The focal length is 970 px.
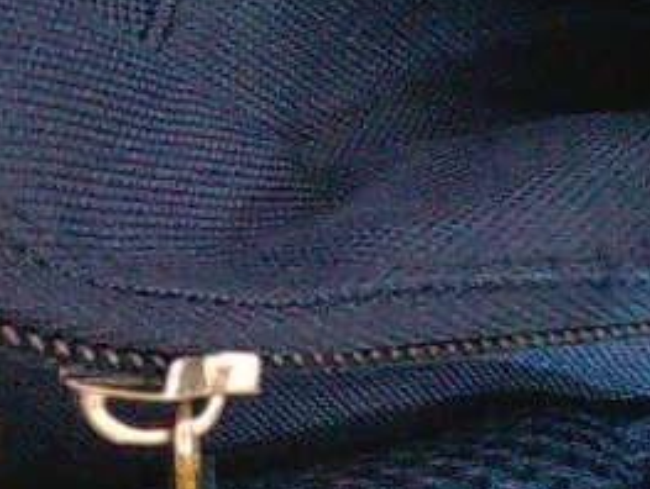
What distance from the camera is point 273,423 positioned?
0.11m

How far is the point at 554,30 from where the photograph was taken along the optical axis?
106mm

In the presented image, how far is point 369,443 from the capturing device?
11.6 centimetres

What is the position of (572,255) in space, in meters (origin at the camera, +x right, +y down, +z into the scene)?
(0.020, 0.001, 0.085)

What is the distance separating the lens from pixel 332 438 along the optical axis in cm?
11.5

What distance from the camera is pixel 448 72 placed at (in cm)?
10.3

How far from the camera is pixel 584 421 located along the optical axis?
126 millimetres

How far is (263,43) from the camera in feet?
0.31

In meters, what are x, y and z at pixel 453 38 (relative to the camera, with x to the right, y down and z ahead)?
(0.013, -0.021, 0.103)

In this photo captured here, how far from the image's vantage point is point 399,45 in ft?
0.33

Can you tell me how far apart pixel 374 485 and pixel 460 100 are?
0.146 feet

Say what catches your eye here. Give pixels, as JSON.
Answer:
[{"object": "silver slider", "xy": [201, 376]}]
